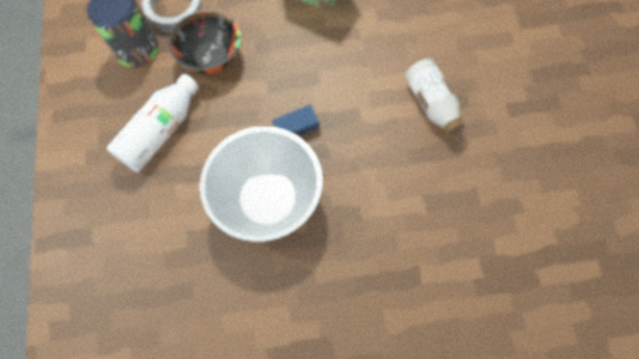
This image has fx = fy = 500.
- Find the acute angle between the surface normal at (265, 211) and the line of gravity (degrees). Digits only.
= 0
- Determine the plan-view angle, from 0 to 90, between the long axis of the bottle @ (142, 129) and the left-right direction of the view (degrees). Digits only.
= 55
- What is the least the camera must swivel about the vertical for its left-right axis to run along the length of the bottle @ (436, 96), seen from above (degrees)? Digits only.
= 66
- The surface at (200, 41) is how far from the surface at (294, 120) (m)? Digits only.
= 0.227
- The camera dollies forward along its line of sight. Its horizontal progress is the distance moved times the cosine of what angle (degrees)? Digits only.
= 68
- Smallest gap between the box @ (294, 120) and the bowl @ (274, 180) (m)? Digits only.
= 0.028
